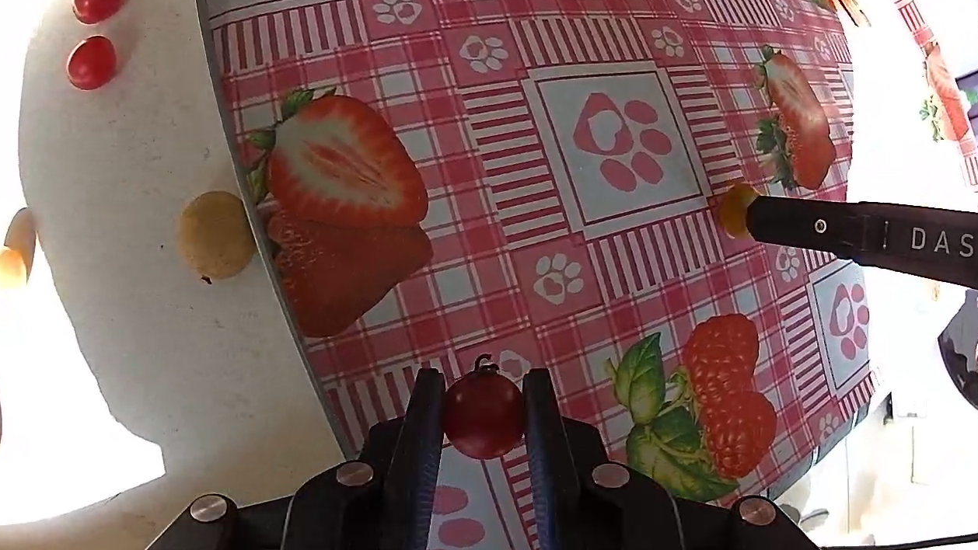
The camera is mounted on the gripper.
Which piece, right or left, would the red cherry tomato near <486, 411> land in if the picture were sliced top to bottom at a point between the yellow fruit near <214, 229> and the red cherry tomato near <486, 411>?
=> right
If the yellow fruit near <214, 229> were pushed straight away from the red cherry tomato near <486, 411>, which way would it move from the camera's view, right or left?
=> left
